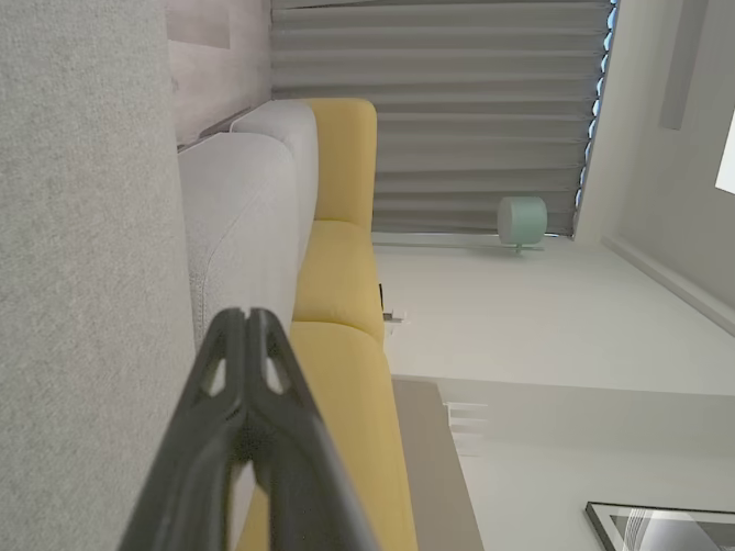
| the spot at pixel (415, 17) depth value | 3374 mm |
| the spot at pixel (125, 100) camera distance | 246 mm |
| viewer distance to the spot at pixel (78, 292) | 195 mm |
| distance from camera to the spot at pixel (569, 314) | 2772 mm |
| depth gap the spot at pixel (600, 469) vs the spot at pixel (131, 446) | 1867 mm |
